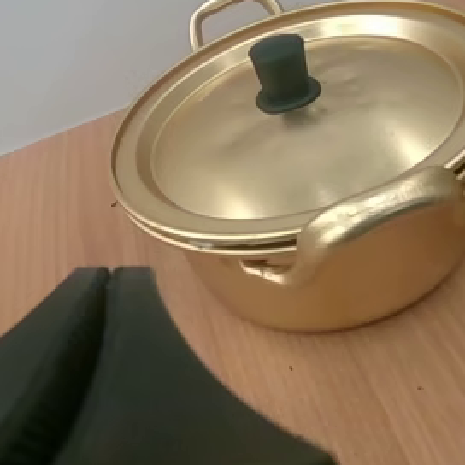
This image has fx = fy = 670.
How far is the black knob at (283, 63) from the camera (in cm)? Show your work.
Real size ≈ 3.1 cm
Endpoints: (278, 34), (291, 110)
Size in the image = √((291 − 278)² + (110 − 34)²) = 77 px
Distance from the camera = focal length × real size / size in the image = 670 × 3.1 / 77 = 27.0 cm
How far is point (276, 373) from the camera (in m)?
0.265
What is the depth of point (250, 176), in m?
0.255
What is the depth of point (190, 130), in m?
0.299
